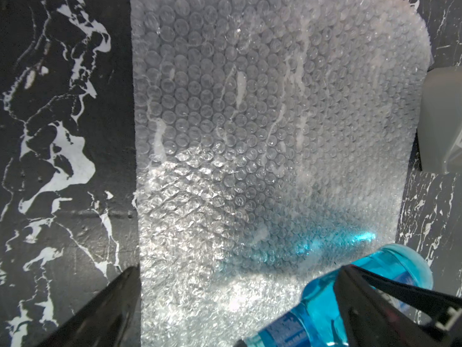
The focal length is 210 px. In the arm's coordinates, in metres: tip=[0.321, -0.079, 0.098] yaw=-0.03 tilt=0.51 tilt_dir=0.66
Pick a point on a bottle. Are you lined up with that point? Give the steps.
Bottle: pixel (309, 328)
Going straight down, the gripper lands at: (199, 210)
Error right in the picture ~ 0.067 m
Error up in the picture ~ -0.076 m
Picture right, in the arm's axes = (cos(yaw), sin(yaw)) = (cos(-0.03), sin(-0.03)) = (1.000, -0.030)
Picture up, in the arm's axes = (-sin(yaw), cos(yaw)) = (0.030, 1.000)
Move = error right * picture right + error up * picture up = 0.067 * (1.000, -0.030) + (-0.076) * (0.030, 1.000) = (0.065, -0.078) m
Target = tip + move = (0.321, -0.079) + (0.065, -0.078) = (0.386, -0.157) m
Length of the move = sqrt(0.065**2 + (-0.078)**2) = 0.102 m
Lined up (within 0.02 m)? 0.102 >= 0.02, so no
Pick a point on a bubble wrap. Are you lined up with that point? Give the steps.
Bubble wrap: pixel (280, 69)
Going straight down, the gripper lands at: (199, 210)
Error right in the picture ~ 0.072 m
Error up in the picture ~ 0.108 m
Picture right, in the arm's axes = (cos(yaw), sin(yaw)) = (cos(-0.03), sin(-0.03)) = (1.000, -0.030)
Picture up, in the arm's axes = (-sin(yaw), cos(yaw)) = (0.030, 1.000)
Move = error right * picture right + error up * picture up = 0.072 * (1.000, -0.030) + 0.108 * (0.030, 1.000) = (0.075, 0.106) m
Target = tip + move = (0.321, -0.079) + (0.075, 0.106) = (0.396, 0.027) m
Length of the move = sqrt(0.075**2 + 0.106**2) = 0.130 m
Lined up (within 0.02 m)? 0.130 >= 0.02, so no
